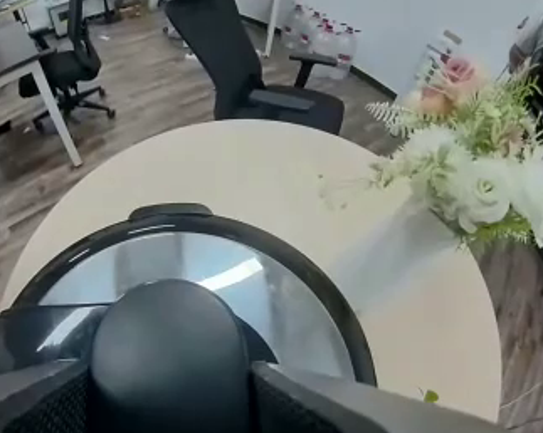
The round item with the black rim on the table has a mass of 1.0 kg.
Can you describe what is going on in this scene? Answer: A round, light wooden table stands in an office-like room with a wood-look floor and black chairs around it. On the table are a shiny round item with a black rim, partly hidden by the dark gripper in front, and a bunch of white and pink flowers in a pale, see-through vase.
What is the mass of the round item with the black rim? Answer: 1.0 kg
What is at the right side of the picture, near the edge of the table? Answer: It is a bunch of white and pink flowers with green leaves.
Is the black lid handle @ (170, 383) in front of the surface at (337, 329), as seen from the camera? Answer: yes
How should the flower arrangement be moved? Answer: Grip the vase gently but firmly and keep it upright, without squeezing the blooms.
